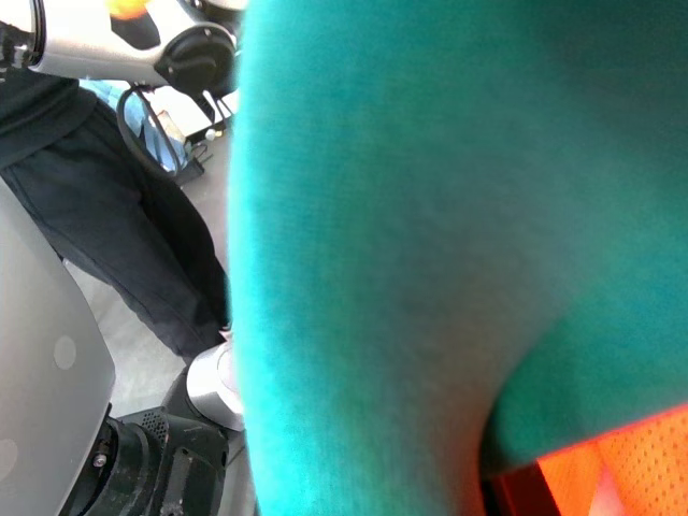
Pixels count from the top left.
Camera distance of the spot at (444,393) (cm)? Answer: 6.0 centimetres
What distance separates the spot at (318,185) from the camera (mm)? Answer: 55 millimetres
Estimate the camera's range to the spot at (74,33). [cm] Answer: 28.4 centimetres
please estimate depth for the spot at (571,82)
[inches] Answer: 2.1 inches
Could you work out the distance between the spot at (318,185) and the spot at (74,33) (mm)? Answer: 323 millimetres
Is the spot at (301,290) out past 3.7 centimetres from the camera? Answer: yes
